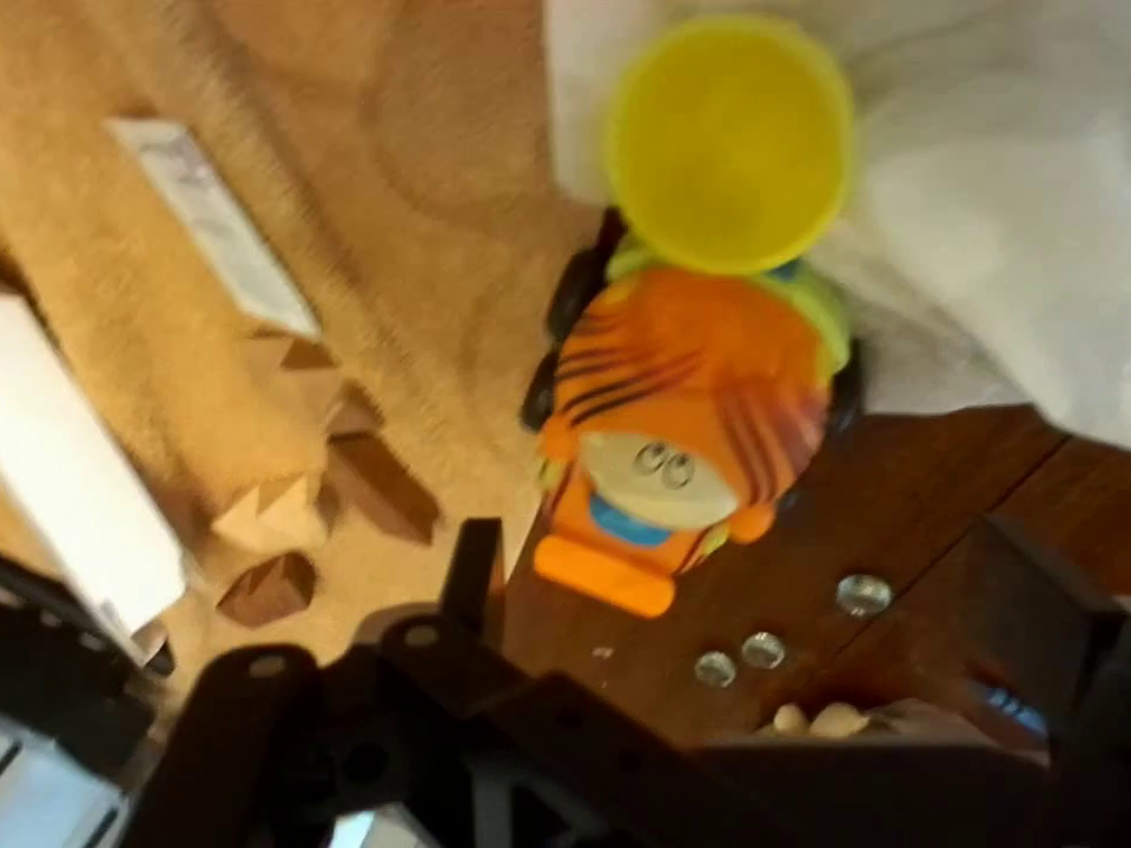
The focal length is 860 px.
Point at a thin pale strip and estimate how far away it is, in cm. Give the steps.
Position in the image: (218, 225)
Edges: (141, 119), (296, 336)
Apparent size = √((296 - 141)² + (336 - 119)²) = 267 px
True size ≈ 9.5 cm
Depth = focal length · true size / apparent size = 860 · 9.5 / 267 = 30.6 cm
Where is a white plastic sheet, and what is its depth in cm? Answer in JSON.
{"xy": [996, 236], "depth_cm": 20.5}
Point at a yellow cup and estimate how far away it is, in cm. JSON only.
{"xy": [731, 141], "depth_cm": 21.8}
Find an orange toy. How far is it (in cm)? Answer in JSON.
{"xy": [689, 401], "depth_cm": 23.8}
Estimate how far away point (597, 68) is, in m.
0.24
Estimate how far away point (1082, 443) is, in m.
0.28
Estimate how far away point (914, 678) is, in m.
0.39
